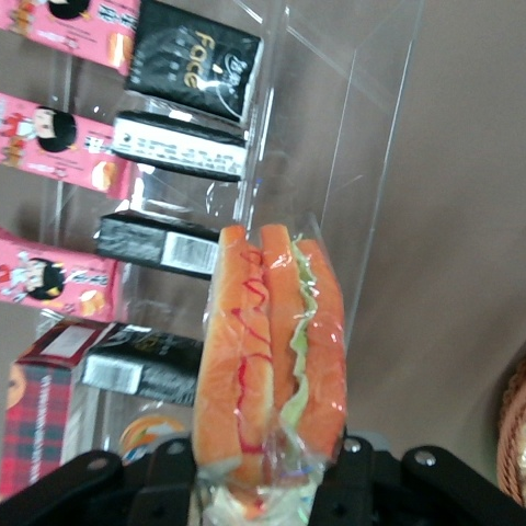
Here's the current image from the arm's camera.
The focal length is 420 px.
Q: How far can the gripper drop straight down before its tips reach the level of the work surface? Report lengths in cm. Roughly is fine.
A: I'd estimate 25 cm.
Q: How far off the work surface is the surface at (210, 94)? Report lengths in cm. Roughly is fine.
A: It's 12 cm up.
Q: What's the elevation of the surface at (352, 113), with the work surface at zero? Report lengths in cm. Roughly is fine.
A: Its height is 0 cm.
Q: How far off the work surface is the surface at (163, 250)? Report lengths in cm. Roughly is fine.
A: Its height is 14 cm.
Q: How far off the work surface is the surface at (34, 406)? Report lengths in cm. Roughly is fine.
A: It's 11 cm up.
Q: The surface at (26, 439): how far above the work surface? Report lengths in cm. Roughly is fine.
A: Its height is 11 cm.
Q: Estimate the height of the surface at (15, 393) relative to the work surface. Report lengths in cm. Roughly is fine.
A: Its height is 11 cm.
